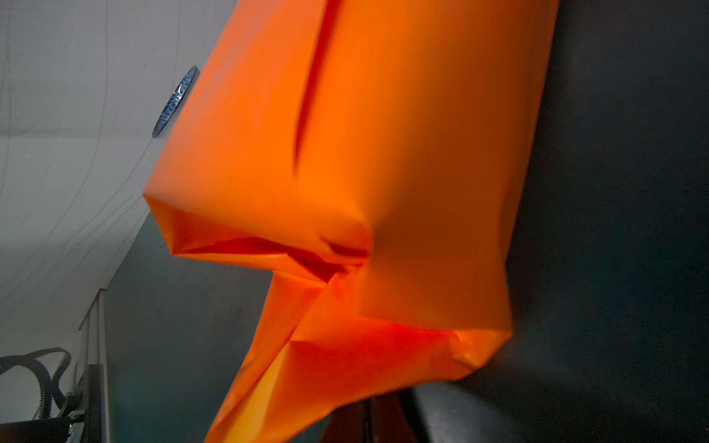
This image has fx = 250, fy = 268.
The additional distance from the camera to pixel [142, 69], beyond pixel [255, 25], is 0.383 m.
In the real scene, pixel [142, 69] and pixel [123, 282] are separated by 0.363 m, point to point.
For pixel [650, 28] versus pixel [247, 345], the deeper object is pixel [247, 345].
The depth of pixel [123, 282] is 0.396 m.
